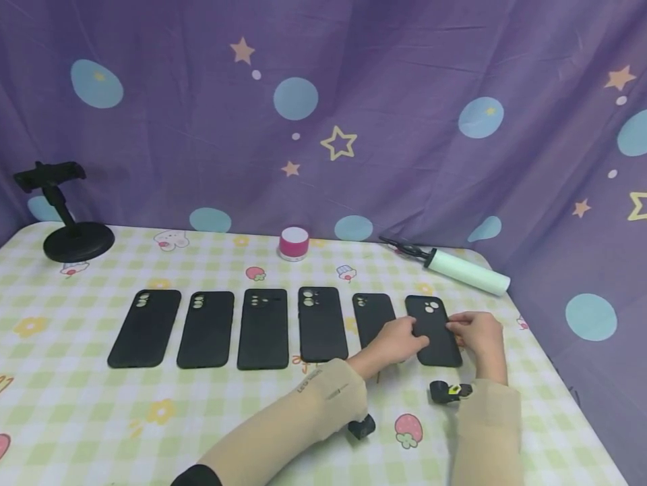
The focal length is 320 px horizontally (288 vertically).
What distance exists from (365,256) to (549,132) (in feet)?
1.357

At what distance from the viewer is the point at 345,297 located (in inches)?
23.91

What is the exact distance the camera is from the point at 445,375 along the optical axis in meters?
0.517

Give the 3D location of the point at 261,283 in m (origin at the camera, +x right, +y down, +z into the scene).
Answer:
(-0.117, 0.084, 0.604)

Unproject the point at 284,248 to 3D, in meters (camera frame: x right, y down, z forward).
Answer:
(-0.079, 0.012, 0.649)

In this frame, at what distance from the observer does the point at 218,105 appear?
0.519 metres

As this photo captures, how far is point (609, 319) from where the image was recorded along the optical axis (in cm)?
50.5

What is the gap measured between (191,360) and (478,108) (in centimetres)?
64.6

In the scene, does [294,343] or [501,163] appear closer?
[294,343]

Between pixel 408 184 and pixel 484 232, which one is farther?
pixel 484 232

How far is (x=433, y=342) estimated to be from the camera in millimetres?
555

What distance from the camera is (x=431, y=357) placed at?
0.530 meters

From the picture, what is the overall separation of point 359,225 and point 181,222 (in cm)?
38.3

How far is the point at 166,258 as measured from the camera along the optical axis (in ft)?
2.051

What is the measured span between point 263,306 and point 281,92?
1.288 feet

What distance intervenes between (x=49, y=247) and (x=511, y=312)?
0.906m

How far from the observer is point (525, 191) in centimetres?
65.1

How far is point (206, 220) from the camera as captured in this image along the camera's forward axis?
2.229 ft

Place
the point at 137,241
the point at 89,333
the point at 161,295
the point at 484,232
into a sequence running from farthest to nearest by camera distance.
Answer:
1. the point at 484,232
2. the point at 137,241
3. the point at 161,295
4. the point at 89,333

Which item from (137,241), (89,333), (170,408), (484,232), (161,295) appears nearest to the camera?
(170,408)

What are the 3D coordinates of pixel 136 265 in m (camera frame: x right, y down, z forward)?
(-0.351, 0.047, 0.601)

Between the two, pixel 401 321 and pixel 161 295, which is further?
pixel 161 295

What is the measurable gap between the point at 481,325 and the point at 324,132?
1.456 ft
